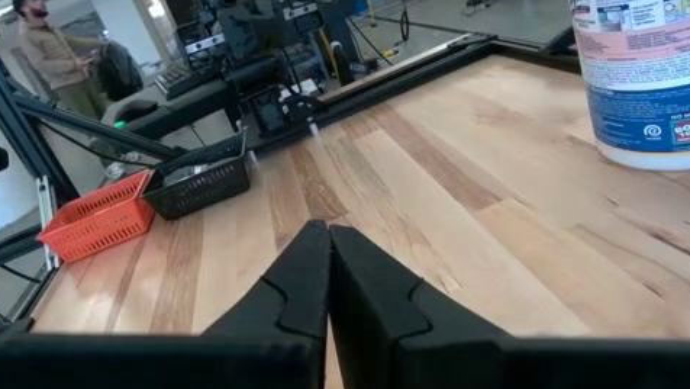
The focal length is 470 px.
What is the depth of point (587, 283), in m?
0.29
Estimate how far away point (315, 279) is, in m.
0.07
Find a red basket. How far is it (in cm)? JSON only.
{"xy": [106, 216], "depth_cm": 63.3}
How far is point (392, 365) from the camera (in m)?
0.06
